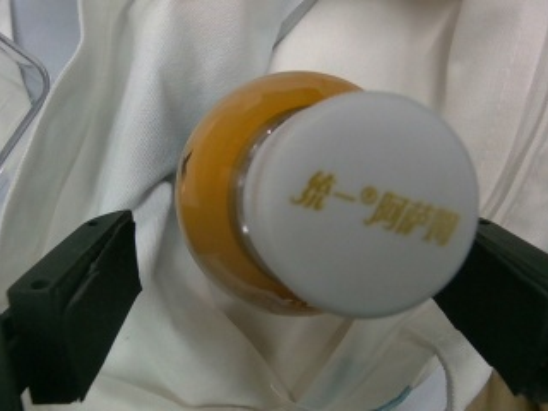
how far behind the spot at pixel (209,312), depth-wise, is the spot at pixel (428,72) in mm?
53
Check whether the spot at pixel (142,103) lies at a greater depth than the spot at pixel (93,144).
no
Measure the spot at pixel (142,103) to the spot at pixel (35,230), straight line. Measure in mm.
63
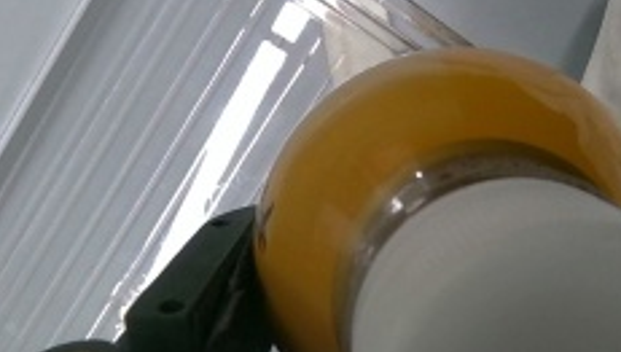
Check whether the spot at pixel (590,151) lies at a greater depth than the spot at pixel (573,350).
yes
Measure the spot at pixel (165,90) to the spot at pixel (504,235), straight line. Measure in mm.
179
